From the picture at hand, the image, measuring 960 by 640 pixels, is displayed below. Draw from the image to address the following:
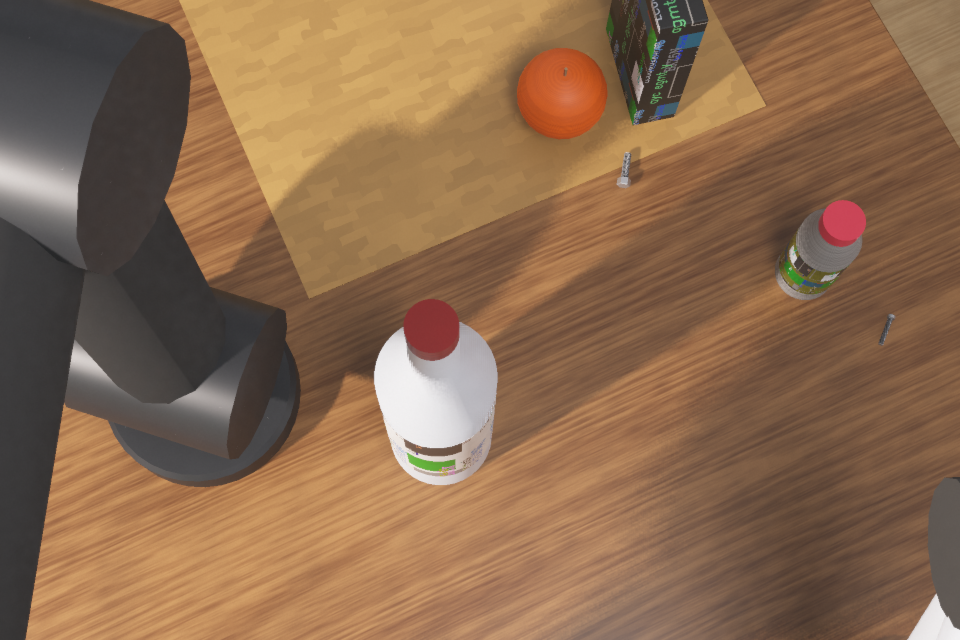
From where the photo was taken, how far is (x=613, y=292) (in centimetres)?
103.4

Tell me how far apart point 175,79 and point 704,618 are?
58.8 cm

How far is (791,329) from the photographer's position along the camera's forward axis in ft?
3.370

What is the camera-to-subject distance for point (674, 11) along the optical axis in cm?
92.2

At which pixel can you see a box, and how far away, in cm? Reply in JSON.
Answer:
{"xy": [654, 52], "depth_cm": 95.1}

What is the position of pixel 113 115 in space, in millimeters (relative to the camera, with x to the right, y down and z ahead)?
(-141, -79, 514)

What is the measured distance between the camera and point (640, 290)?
1.035 metres

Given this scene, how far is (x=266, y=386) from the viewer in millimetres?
924

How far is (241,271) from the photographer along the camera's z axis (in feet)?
3.397

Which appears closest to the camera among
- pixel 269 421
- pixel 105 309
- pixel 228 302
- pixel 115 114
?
pixel 115 114

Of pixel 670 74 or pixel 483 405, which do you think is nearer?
pixel 483 405

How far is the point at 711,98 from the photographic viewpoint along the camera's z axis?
3.541 feet

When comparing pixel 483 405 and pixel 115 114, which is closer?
pixel 115 114

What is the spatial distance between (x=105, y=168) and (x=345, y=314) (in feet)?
1.672

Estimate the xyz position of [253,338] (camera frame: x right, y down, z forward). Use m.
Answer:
(-0.145, 0.012, 0.853)

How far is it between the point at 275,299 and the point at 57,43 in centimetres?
53.0

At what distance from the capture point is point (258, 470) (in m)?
0.993

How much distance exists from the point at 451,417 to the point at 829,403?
13.90 inches
